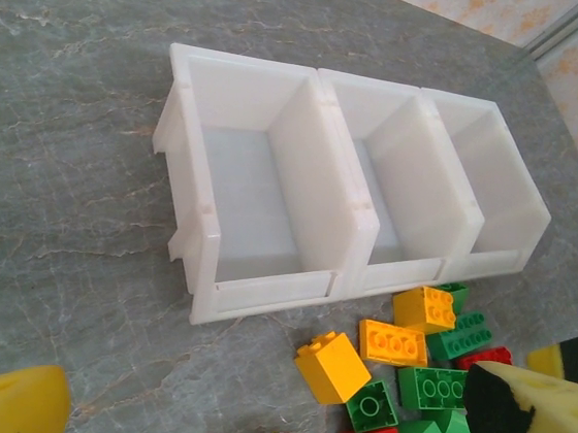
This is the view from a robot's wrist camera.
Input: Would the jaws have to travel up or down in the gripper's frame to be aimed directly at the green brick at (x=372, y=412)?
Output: down
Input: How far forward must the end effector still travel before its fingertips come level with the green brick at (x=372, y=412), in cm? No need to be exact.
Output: 14 cm
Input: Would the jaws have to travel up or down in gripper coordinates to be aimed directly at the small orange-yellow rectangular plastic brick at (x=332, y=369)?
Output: down
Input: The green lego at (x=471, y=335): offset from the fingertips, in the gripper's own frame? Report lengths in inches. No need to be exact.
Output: 7 in right, 7 in down and 9 in forward
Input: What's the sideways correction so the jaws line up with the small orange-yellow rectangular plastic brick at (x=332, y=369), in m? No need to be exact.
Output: 0.05 m right
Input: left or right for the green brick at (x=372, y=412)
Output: right
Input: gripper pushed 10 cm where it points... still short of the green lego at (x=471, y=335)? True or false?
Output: true
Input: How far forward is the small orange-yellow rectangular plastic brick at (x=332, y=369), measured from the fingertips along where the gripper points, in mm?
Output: 144 mm
